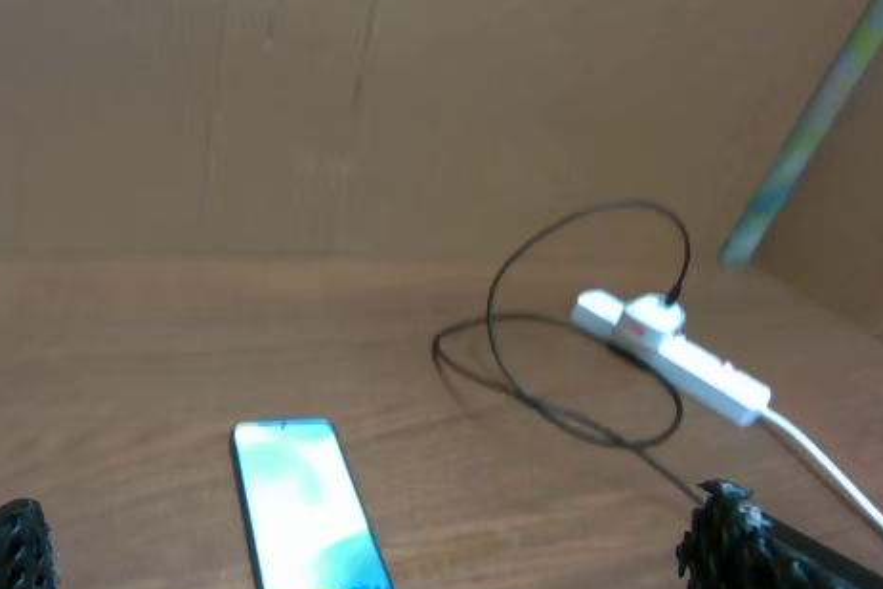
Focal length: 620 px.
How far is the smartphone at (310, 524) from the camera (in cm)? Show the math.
Real size: about 7.4 cm
Edges: (250, 536), (364, 514)
Size in pixels = sqrt((364 - 250)^2 + (536 - 514)^2) = 116 px
Distance = focal length * real size / size in pixels = 620 * 7.4 / 116 = 39.6 cm
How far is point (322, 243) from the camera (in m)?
0.71
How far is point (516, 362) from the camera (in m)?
0.60
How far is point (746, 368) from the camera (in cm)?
69.7
